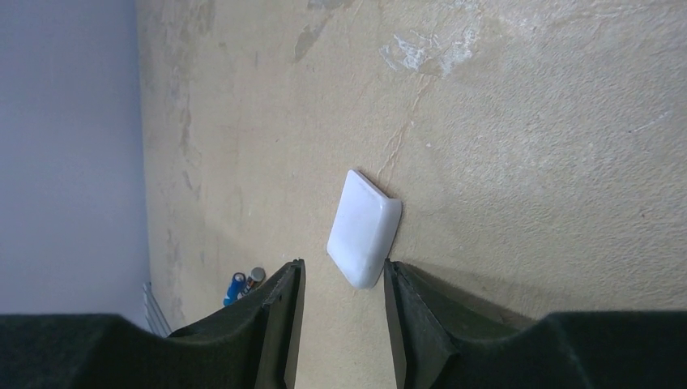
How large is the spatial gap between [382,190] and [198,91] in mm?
273

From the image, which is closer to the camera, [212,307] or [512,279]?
[512,279]

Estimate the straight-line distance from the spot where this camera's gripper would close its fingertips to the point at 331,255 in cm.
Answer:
3.2

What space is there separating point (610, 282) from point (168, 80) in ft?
1.623

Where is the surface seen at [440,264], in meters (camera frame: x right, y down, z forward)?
(0.035, 0.025, 0.135)

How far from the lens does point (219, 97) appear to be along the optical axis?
0.307 m

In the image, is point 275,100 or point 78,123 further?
point 78,123

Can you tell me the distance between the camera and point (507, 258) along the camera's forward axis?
11.4 cm

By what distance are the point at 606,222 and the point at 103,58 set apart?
73.0cm

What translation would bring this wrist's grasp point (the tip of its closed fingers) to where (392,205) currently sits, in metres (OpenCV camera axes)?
(0.019, -0.024, -0.002)

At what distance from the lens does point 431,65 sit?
0.432ft

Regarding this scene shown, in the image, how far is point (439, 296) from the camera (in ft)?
0.323

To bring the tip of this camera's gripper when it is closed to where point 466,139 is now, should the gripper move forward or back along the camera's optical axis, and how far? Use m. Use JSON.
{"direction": "back", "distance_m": 0.026}

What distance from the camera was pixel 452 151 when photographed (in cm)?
12.7

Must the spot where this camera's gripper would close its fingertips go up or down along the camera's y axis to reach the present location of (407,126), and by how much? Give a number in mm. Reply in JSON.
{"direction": "up", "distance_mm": 56}

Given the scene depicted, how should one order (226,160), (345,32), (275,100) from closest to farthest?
(345,32)
(275,100)
(226,160)

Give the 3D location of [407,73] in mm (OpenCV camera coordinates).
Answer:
(23, -51, 141)

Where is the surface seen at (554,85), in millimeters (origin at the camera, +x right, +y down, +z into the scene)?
(58, -33, 100)

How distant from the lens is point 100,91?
58.9 centimetres

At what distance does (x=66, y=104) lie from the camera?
1.861 feet

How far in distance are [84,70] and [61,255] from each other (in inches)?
12.52

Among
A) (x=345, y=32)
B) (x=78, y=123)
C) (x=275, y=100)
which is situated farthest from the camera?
(x=78, y=123)

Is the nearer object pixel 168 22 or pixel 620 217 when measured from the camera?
pixel 620 217

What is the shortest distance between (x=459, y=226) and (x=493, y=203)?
0.62 inches

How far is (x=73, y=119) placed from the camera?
0.576 metres

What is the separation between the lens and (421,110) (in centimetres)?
13.7

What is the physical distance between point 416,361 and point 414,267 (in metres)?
0.052
